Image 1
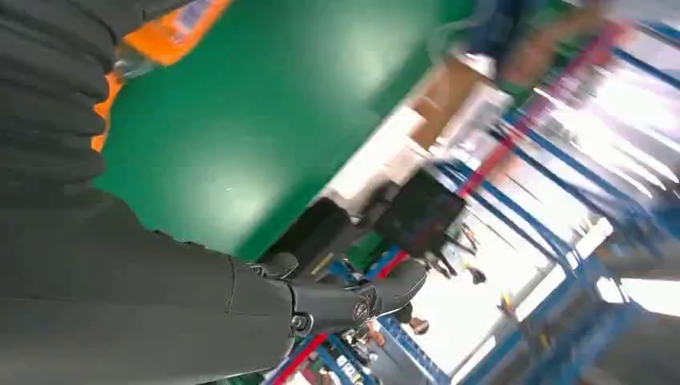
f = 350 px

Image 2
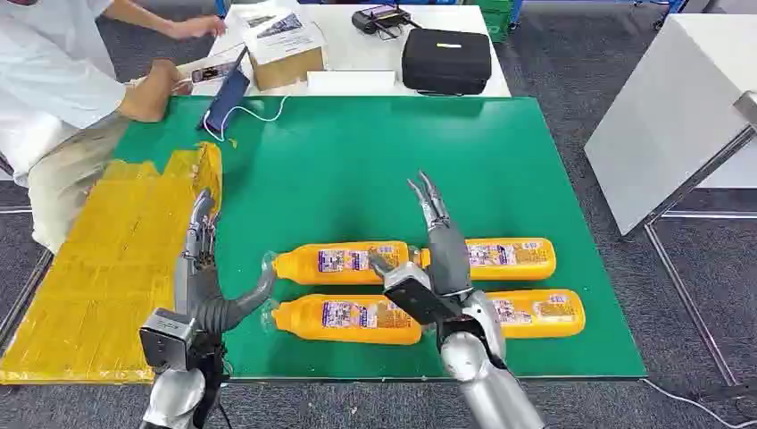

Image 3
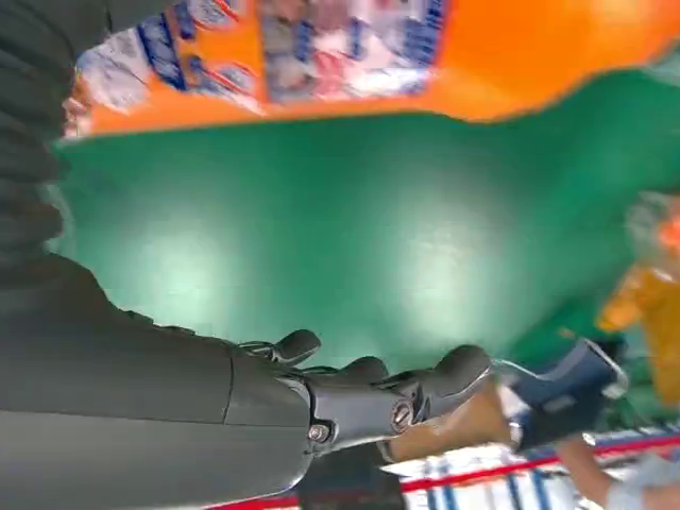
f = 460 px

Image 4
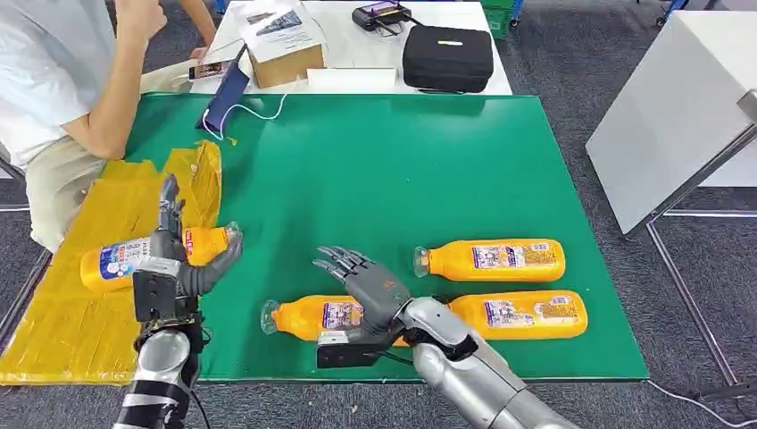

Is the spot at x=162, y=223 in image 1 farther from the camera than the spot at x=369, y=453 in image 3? no
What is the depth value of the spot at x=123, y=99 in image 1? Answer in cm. 30.7 centimetres
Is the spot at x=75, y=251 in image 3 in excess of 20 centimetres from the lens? yes
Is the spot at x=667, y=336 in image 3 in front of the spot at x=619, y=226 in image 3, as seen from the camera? no
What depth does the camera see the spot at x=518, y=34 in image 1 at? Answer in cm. 66.0 centimetres
